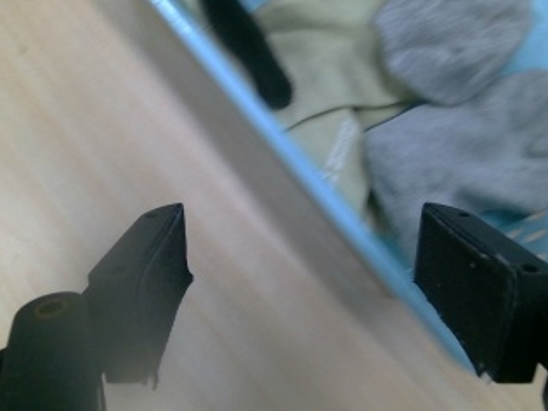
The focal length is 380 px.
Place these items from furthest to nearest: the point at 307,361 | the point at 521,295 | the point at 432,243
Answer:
1. the point at 307,361
2. the point at 432,243
3. the point at 521,295

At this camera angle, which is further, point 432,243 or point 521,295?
point 432,243

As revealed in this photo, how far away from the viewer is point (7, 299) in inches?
8.60

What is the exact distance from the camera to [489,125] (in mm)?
209

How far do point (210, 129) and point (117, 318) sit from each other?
165 millimetres

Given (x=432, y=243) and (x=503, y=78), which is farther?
(x=503, y=78)

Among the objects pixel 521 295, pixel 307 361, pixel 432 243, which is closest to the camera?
pixel 521 295

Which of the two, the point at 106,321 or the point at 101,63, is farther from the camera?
the point at 101,63

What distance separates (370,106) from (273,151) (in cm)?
6.1

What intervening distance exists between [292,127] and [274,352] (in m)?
0.126

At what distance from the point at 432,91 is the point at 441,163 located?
0.041 metres

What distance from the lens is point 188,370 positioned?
20.9cm

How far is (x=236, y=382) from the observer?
0.207 meters

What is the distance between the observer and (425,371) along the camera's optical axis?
0.200 m

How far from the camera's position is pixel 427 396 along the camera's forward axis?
0.199 m

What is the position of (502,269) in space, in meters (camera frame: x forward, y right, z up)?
(0.071, 0.043, -0.012)

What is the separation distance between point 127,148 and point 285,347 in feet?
0.479

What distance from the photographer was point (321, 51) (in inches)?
8.52

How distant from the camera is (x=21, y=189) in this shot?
22.3 cm

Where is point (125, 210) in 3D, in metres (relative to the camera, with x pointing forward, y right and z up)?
(0.219, -0.087, -0.003)

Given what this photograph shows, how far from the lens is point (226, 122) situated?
21.9cm

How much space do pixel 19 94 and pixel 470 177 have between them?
0.271 metres

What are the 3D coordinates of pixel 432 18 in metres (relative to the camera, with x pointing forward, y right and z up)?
(0.210, 0.088, 0.104)
